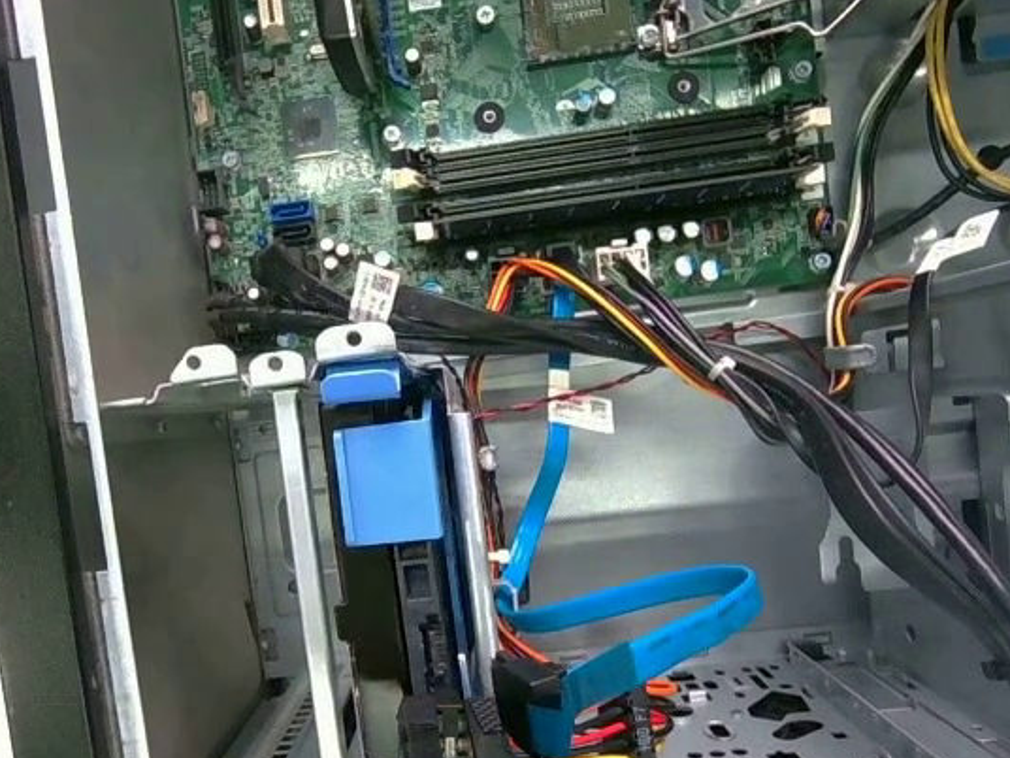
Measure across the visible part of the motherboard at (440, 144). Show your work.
True size: about 24.4 cm
Opposite edges: (193, 144), (830, 144)
Size in the image = 830 - 193 = 637 px
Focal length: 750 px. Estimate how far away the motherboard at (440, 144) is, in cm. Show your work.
Depth = focal length * true size / size in the image = 750 * 24.4 / 637 = 28.7 cm
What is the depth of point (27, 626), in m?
0.155
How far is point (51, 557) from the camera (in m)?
0.154
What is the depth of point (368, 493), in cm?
16.4
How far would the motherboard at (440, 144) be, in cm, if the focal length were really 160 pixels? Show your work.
Depth = focal length * true size / size in the image = 160 * 24.4 / 637 = 6.1 cm
